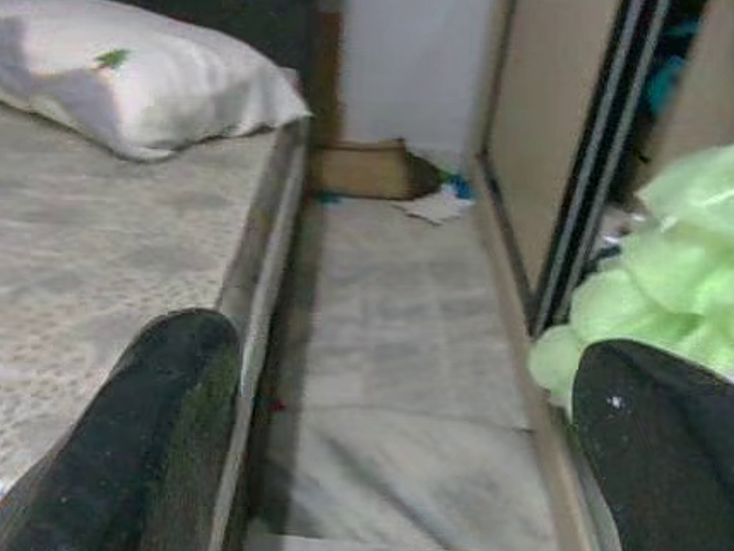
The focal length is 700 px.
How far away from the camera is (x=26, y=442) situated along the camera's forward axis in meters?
0.55

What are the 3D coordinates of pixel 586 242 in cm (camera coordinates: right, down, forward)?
(35.2, -5.2, 112.7)

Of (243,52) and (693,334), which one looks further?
(243,52)

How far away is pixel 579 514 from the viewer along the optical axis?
942 mm

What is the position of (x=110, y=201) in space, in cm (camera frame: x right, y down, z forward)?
(-33.3, -9.6, 91.3)

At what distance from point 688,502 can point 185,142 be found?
106.7cm

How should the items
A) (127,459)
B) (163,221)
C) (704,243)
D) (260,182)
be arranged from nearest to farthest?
(127,459)
(704,243)
(163,221)
(260,182)

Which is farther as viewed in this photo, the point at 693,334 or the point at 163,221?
the point at 163,221

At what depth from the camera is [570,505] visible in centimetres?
96.8

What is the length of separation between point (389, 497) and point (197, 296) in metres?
0.46

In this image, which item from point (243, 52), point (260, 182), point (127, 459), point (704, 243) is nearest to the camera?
point (127, 459)

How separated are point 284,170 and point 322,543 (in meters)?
0.56

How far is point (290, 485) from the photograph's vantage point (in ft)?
3.37

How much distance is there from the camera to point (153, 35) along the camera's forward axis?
106.0 cm

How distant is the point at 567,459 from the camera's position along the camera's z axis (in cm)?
101.7

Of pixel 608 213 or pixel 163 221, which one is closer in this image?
pixel 163 221

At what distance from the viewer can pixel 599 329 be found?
819mm

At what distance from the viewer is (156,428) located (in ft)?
0.22

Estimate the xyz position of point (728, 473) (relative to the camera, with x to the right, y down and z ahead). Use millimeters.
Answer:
(34, 19, 65)

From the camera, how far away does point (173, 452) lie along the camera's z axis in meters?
0.07

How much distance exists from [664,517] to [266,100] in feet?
3.69

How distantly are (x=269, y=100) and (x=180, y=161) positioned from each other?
0.20 metres

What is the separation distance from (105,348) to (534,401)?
0.75 meters
